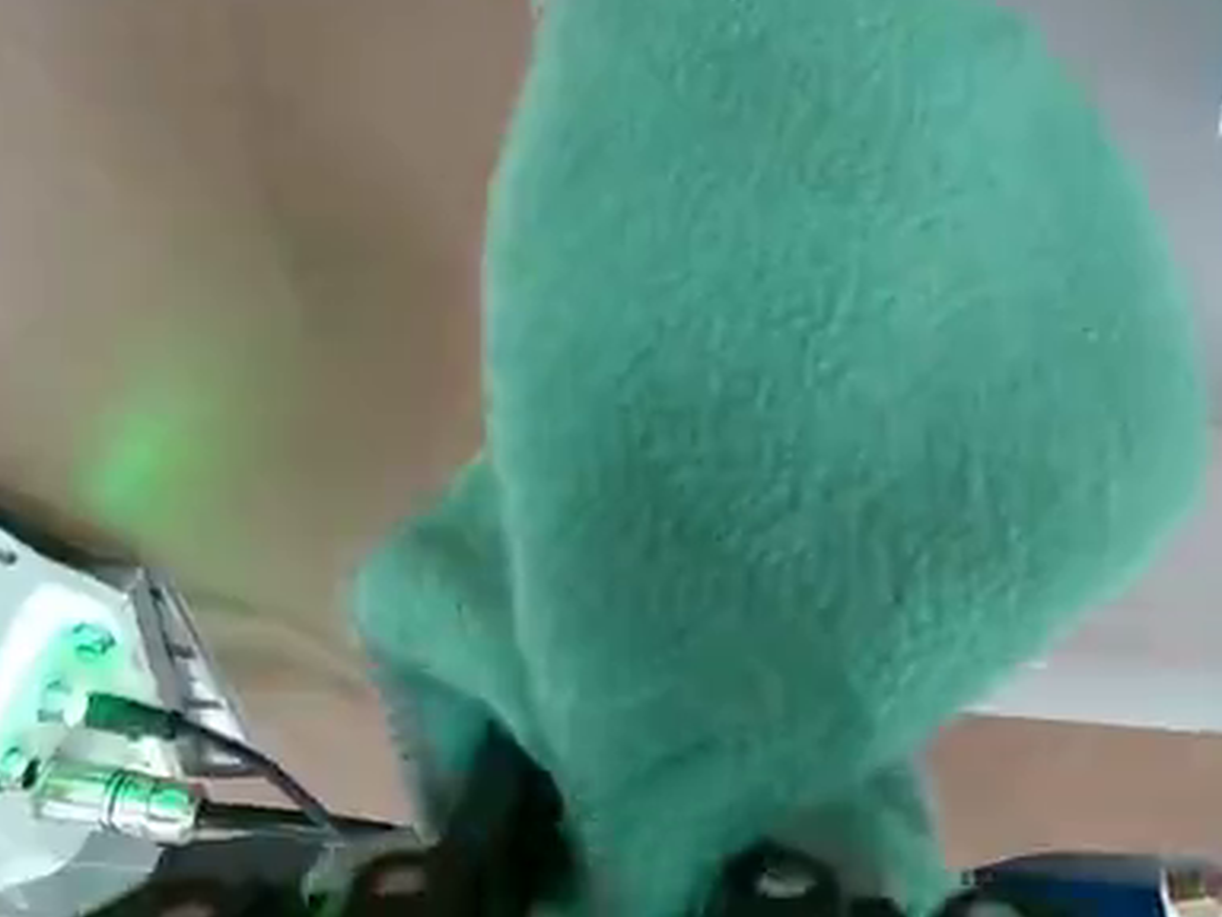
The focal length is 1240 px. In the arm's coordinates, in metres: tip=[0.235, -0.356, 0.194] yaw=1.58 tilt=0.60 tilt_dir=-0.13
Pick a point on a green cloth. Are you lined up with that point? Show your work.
Green cloth: pixel (841, 380)
Spot straight below the gripper: (630, 781)
Offset right in the image ≈ 0.022 m
Offset up in the image ≈ 0.052 m
Image right, in the arm's axes = (cos(yaw), sin(yaw)) = (cos(1.58), sin(1.58)) = (-0.009, 1.000)
Image up, in the arm's axes = (-sin(yaw), cos(yaw)) = (-1.000, -0.009)
Move = offset right * image right + offset up * image up = 0.022 * (-0.009, 1.000) + 0.052 * (-1.000, -0.009) = (-0.052, 0.022) m
Goal = tip + move = (0.235, -0.356) + (-0.052, 0.022) = (0.183, -0.334) m
Distance to move = sqrt((-0.052)^2 + 0.022^2) = 0.056 m
Lined up (within 0.02 m)? 0.056 >= 0.02, so no
